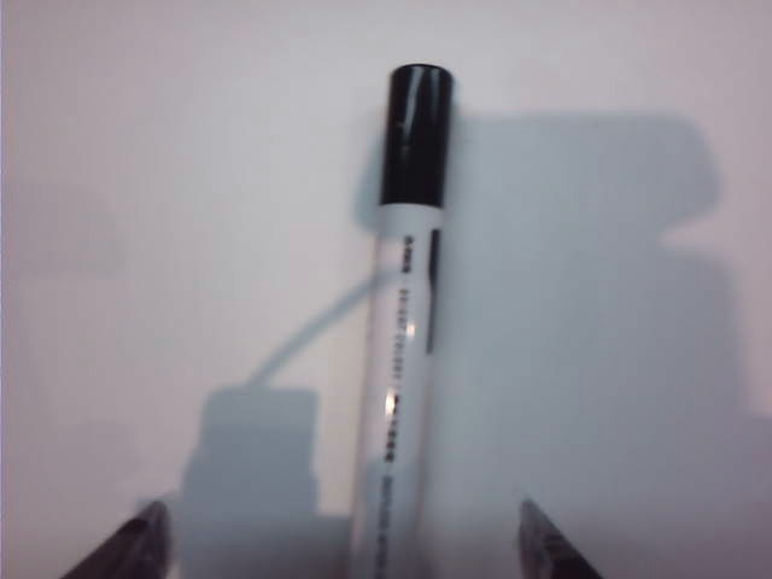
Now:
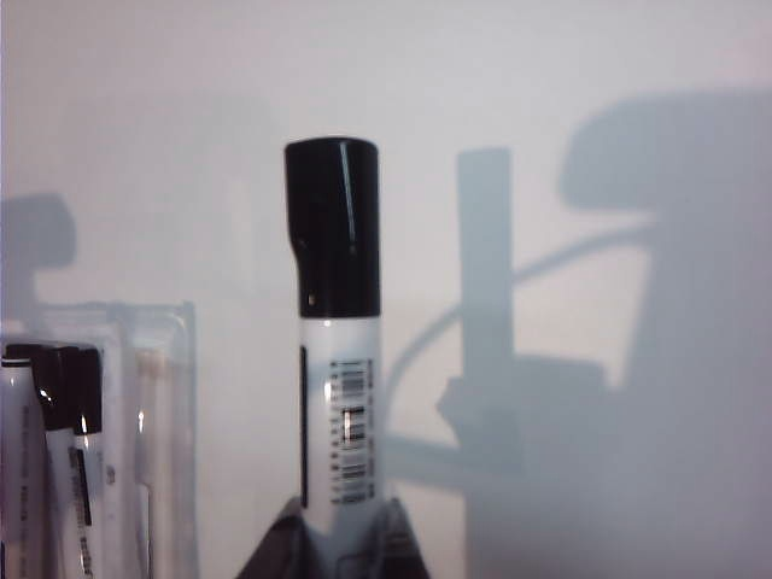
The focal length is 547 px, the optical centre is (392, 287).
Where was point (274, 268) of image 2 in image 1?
out of view
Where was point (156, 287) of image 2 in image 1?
out of view
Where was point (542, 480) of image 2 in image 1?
out of view
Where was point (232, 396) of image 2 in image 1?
out of view
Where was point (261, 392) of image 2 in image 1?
out of view
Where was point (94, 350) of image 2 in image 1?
out of view
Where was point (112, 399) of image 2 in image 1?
out of view
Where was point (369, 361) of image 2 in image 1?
moved
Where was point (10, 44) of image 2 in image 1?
out of view
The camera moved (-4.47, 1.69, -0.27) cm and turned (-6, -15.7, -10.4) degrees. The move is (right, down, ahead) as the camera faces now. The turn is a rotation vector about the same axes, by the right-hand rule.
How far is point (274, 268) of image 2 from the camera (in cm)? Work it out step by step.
Same point in image 1: out of view, so can't triangulate
Depth by eye ≈ 19.4 cm
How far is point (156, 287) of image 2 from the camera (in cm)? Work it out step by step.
Same point in image 1: out of view, so can't triangulate
Depth by eye ≈ 21.6 cm
